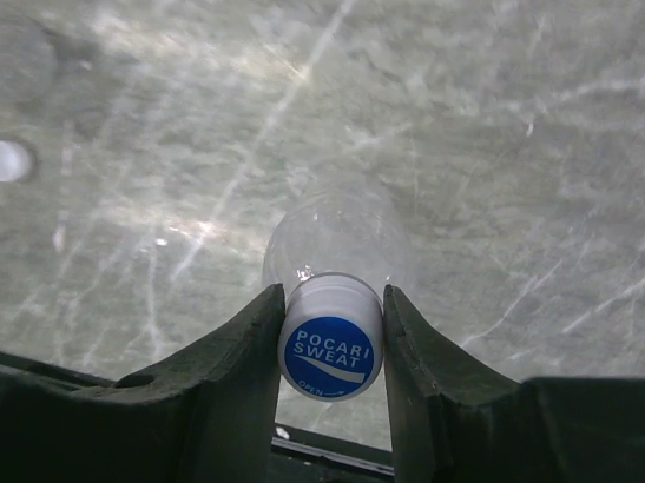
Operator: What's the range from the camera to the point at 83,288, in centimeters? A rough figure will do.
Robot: 40 centimeters.
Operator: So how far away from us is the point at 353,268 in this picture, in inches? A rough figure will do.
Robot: 13 inches.
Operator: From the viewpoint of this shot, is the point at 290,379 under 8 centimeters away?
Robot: No.
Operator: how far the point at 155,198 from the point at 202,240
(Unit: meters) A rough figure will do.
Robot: 0.05 meters.
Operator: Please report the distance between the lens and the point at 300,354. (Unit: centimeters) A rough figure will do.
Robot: 13 centimeters.
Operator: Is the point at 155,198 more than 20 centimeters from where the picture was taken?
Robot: Yes.
